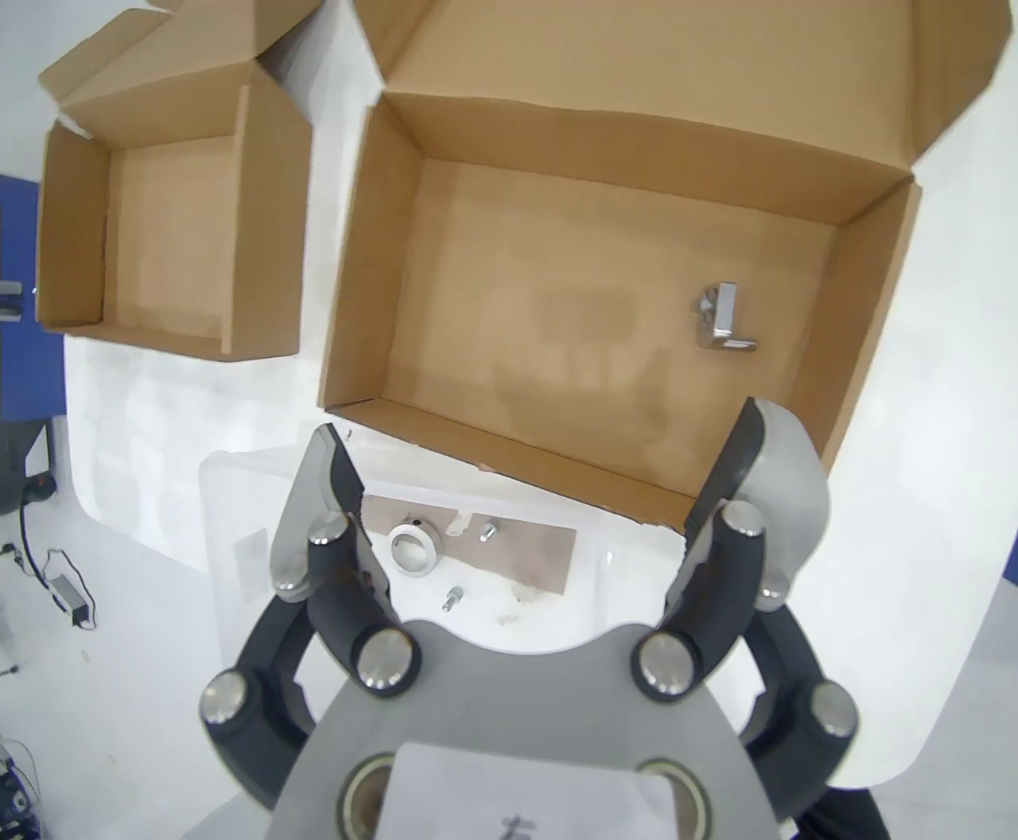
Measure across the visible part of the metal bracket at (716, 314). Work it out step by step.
Actual span ≈ 4.5 cm
Edges: (707, 287), (730, 350)
Apparent span = √((730 - 707)² + (350 - 287)²) = 67 px
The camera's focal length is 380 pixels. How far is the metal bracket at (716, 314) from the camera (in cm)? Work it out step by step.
Distance = focal length × actual span / apparent span = 380 × 4.5 / 67 = 25.5 cm
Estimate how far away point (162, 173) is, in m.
0.37
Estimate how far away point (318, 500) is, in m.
0.09
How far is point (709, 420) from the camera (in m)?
0.27
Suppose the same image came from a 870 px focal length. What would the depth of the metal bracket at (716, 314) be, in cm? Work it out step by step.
Distance = focal length × actual span / apparent span = 870 × 4.5 / 67 = 58.4 cm
